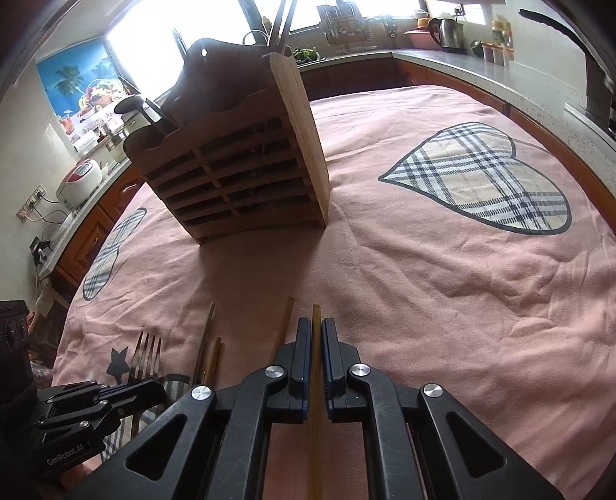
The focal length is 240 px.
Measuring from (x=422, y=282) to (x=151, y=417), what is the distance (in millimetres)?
223

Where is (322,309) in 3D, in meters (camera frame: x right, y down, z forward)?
(0.006, 0.028, 0.144)

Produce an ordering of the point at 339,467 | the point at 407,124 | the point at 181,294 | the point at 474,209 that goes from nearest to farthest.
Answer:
the point at 339,467
the point at 474,209
the point at 181,294
the point at 407,124

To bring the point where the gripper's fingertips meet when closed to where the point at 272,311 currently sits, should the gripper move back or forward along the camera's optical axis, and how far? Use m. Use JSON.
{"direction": "forward", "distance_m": 0.024}

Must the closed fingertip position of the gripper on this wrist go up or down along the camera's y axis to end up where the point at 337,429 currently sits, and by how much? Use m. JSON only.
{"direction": "down", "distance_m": 0.047}

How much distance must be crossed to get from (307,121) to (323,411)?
191 mm

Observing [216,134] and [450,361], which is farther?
[216,134]

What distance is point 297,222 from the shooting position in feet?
0.662

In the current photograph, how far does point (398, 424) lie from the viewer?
0.052 meters

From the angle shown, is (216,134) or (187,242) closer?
(216,134)

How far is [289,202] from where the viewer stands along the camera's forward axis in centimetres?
17.9

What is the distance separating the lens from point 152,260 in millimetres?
240

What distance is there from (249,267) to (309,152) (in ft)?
0.328

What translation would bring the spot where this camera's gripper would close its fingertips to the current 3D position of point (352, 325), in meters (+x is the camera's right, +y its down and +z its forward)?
(0.021, -0.001, 0.003)

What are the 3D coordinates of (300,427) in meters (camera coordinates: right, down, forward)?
(-0.007, 0.086, 0.103)

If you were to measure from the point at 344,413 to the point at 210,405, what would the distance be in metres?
0.043

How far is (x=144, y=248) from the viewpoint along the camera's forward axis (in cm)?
26.5

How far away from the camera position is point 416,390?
71 millimetres

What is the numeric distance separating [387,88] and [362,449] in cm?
136.0

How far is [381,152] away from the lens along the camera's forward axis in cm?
24.0

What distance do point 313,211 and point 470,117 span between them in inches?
11.70

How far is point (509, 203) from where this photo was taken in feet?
0.466

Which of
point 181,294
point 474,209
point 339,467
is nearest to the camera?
point 339,467

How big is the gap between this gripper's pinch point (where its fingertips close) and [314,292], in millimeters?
30

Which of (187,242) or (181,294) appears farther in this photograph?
(187,242)

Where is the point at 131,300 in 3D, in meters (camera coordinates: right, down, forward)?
(-0.205, 0.042, 0.207)

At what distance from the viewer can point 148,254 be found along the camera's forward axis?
25.2cm
